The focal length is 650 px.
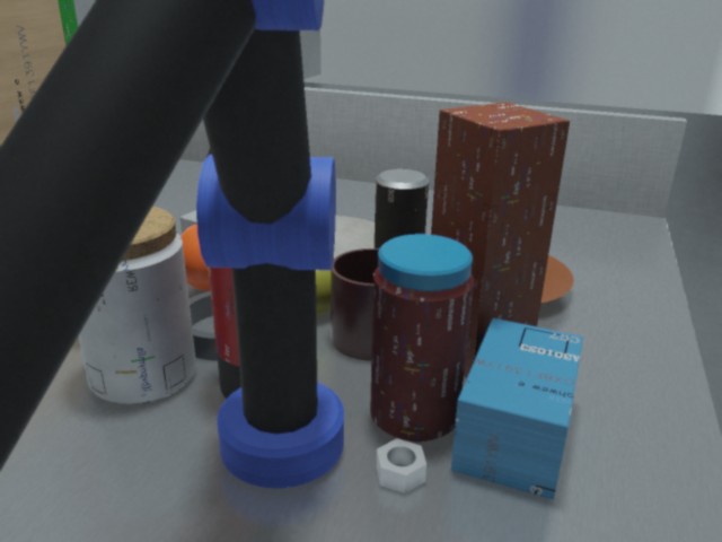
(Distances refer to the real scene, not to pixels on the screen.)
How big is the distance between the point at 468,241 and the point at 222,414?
233mm

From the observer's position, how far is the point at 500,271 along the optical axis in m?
0.53

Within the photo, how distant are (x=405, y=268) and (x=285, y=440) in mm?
143

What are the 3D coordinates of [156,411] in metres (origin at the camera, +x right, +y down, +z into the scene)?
(-0.165, 0.113, 0.524)

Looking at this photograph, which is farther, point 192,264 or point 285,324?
point 192,264

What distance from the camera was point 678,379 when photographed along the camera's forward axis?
0.57 m

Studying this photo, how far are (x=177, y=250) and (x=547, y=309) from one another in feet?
1.27

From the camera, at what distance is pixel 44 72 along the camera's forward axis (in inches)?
42.93

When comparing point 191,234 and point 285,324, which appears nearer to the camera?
point 285,324

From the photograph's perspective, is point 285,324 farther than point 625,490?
No

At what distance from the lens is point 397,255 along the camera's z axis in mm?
452

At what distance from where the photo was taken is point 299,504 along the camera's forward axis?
0.44 meters

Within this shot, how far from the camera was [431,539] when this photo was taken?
0.41m

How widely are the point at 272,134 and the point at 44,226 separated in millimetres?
137

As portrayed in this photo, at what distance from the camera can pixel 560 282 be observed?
27.87 inches

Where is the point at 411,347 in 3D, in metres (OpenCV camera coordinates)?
(0.035, 0.053, 0.453)

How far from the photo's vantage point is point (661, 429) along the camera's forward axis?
515 mm

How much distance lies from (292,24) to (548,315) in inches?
19.09

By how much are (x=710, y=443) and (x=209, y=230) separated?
1.341ft

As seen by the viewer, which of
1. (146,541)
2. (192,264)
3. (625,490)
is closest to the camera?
(146,541)

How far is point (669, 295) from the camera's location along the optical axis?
71.7 cm

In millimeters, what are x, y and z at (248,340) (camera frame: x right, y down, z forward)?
(-73, 45, 423)

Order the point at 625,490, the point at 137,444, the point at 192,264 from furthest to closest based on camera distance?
the point at 192,264 → the point at 137,444 → the point at 625,490
